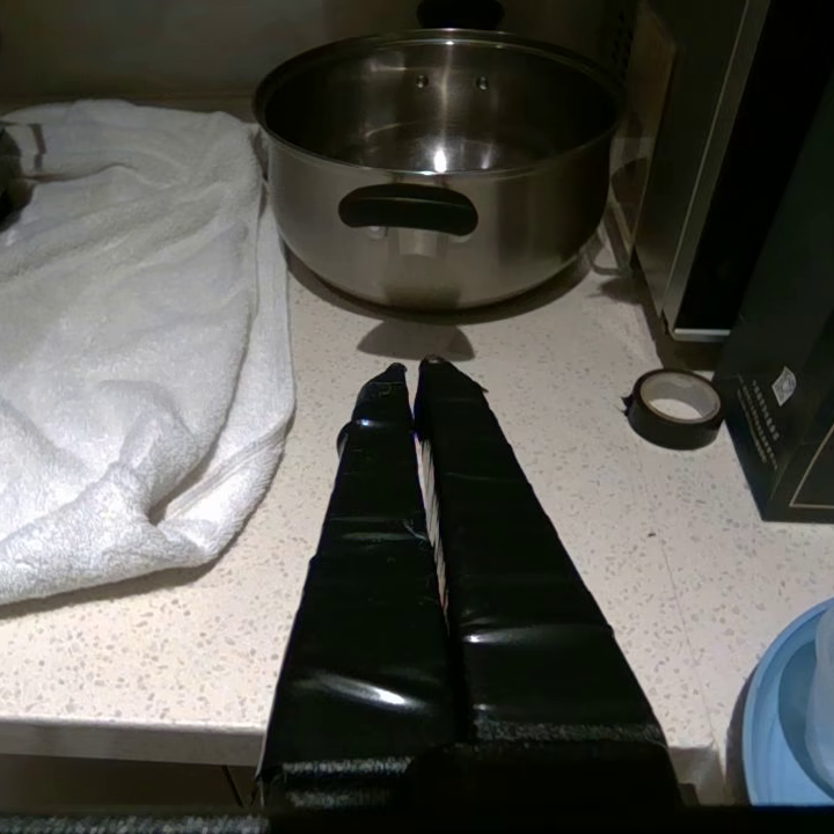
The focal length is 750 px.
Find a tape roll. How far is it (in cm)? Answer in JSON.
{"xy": [675, 412], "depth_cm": 44.1}
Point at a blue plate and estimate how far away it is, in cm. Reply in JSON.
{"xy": [783, 783], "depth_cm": 28.4}
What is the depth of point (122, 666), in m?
0.344
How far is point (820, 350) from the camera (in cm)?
36.2
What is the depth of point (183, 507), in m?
0.394
